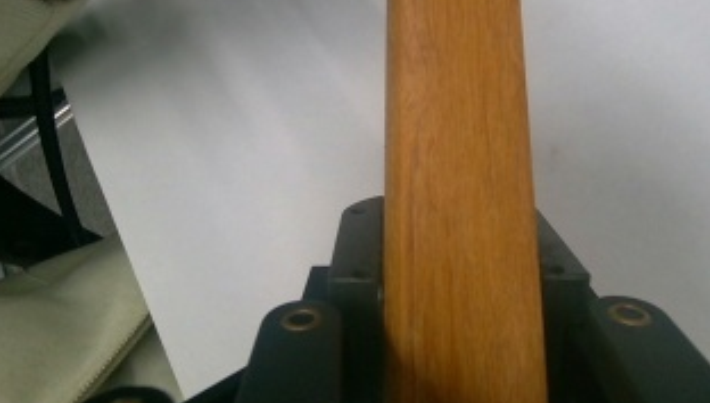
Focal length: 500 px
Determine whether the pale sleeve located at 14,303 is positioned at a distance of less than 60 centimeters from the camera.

Yes.

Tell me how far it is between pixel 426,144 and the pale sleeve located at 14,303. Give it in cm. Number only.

34.3

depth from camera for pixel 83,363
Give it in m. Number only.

0.279

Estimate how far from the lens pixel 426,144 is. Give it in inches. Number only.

3.2

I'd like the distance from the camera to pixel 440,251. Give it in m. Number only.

0.077

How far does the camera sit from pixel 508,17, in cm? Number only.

8.6

